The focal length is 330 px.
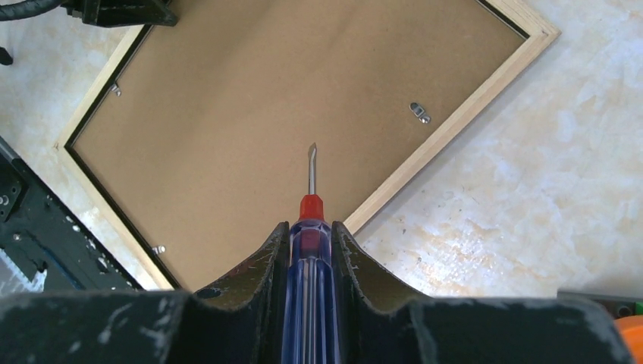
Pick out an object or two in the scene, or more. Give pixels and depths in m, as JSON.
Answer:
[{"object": "board", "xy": [115, 90], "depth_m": 0.398}, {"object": "blue-handled screwdriver", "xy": [307, 304], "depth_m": 0.113}]

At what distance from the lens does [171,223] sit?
14.96 inches

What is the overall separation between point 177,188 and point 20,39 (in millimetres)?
322

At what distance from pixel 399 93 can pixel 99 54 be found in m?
0.371

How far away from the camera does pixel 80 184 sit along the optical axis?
420 mm

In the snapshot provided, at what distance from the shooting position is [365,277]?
0.085m

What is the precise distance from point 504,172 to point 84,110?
48.2 cm

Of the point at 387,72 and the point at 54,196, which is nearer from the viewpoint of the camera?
the point at 387,72

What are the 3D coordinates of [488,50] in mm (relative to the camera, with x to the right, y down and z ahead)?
(140, -112, 272)

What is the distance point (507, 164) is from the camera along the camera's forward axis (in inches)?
11.01

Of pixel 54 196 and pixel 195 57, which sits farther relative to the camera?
pixel 54 196

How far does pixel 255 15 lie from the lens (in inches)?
13.36

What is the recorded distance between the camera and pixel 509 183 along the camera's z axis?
0.918 ft

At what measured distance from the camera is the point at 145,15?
0.332m

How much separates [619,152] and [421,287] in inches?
7.63

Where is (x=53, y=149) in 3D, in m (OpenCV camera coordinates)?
(-0.358, -0.046, 0.432)

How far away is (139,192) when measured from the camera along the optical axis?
39.3 centimetres

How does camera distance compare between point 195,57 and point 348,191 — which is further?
point 195,57
